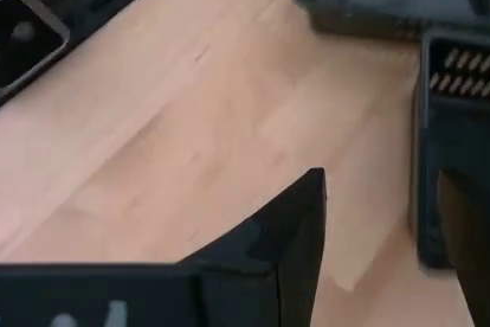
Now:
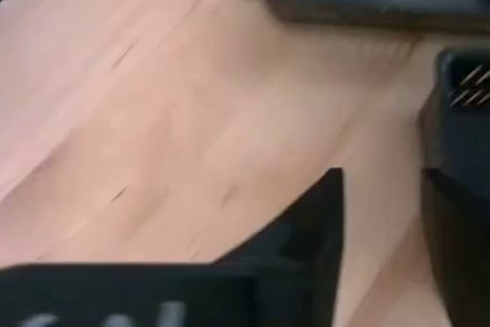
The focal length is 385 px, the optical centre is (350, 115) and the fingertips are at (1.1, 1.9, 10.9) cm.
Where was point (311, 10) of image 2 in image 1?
[342, 20]
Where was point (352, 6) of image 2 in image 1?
[374, 15]
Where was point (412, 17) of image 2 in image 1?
[420, 27]
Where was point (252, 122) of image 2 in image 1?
[294, 109]
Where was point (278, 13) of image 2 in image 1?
[317, 24]
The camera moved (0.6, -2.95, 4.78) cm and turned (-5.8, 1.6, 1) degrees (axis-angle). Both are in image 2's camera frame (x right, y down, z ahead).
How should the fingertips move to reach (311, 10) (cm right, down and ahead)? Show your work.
Match in image 1: (342, 20)
Lens distortion: small
Corrected for the turn = (342, 20) rotated by (5.8, -1.6, -1) degrees = (329, -22)
Shift in y = -22 - 10 = -32 px
Pixels from centre = -22 - 115 = -137 px
Depth = (focal length * move down - pixels from centre * move ahead) / shift = (385 * (-2.95) - (-137) * 4.78) / (-32) = (-1135.75 - (-654.86)) / (-32) = -480.89 / (-32) = 15.0 cm
Right of the camera = (x - centre x) * depth / focal length = (311 - 350) * 15.0 / 385 = -1.5 cm
Down from the camera = (y - centre y) * depth / focal length = (10 - 115) * 15.0 / 385 = -4.1 cm
From the fingertips = (right, down, depth) - fingertips = (-1.5, -4.1, 15.0) - (1.1, 1.9, 10.9) = (-2.6, -6.0, 4.1) cm
If I closed now, would that point be between the fingertips? no
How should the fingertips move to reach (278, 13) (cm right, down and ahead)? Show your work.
Match in image 1: (317, 24)
Lens distortion: small
Corrected for the turn = (317, 24) rotated by (5.8, -1.6, -1) degrees = (303, -18)
Shift in y = -18 - 13 = -31 px
Pixels from centre = -18 - 115 = -133 px
Depth = (focal length * move down - pixels from centre * move ahead) / shift = (385 * (-2.95) - (-133) * 4.78) / (-31) = (-1135.75 - (-635.74)) / (-31) = -500.01 / (-31) = 16.1 cm
Right of the camera = (x - centre x) * depth / focal length = (278 - 350) * 16.1 / 385 = -3.0 cm
Down from the camera = (y - centre y) * depth / focal length = (13 - 115) * 16.1 / 385 = -4.3 cm
From the fingertips = (right, down, depth) - fingertips = (-3.0, -4.3, 16.1) - (1.1, 1.9, 10.9) = (-4.1, -6.2, 5.2) cm
If I closed now, would that point be between the fingertips? no
